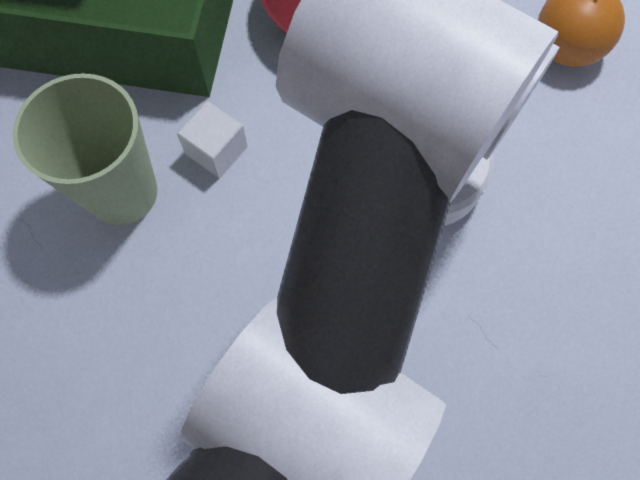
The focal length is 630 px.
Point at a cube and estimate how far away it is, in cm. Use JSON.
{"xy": [213, 139], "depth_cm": 46.2}
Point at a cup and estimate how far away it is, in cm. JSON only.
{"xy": [86, 143], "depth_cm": 45.5}
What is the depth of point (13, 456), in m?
0.42
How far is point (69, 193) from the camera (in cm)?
39.8
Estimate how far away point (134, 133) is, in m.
0.39
